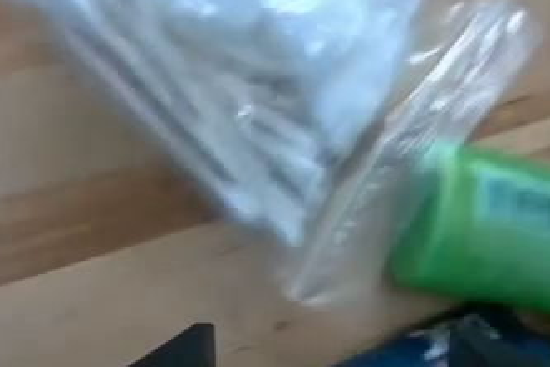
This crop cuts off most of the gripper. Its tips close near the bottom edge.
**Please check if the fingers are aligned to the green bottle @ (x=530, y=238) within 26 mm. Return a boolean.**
False

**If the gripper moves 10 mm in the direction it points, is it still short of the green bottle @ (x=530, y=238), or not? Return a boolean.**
True

